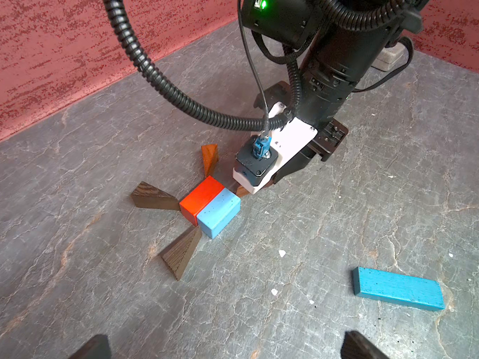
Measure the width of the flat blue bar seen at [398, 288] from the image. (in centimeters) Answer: 3.3 cm
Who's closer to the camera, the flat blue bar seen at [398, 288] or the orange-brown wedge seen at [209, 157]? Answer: the flat blue bar
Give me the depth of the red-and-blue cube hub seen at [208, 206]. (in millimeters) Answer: 311 mm
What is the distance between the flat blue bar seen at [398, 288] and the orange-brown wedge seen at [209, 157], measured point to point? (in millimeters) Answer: 284 mm
